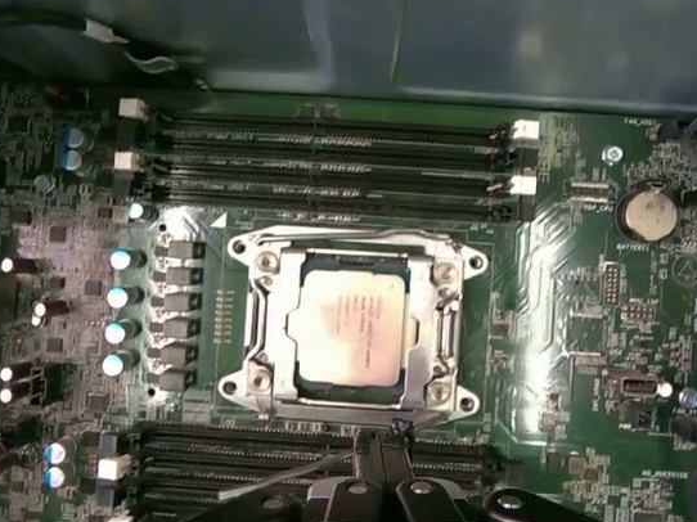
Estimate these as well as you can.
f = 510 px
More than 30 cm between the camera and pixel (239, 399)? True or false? False
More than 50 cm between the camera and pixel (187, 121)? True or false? False
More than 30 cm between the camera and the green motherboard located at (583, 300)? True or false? False
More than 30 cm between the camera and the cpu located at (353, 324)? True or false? False
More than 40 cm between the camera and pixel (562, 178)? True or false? False
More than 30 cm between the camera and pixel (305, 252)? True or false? False
